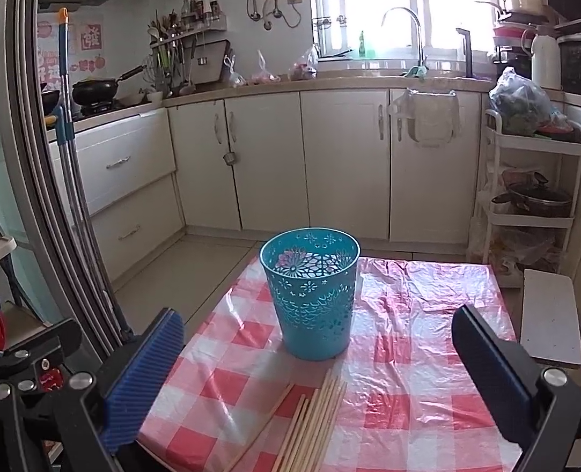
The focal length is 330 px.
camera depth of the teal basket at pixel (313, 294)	39 centimeters
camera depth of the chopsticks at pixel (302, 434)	35 centimeters
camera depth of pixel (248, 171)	153 centimeters
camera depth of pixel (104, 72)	163 centimeters
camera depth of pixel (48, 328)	13 centimeters
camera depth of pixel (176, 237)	178 centimeters
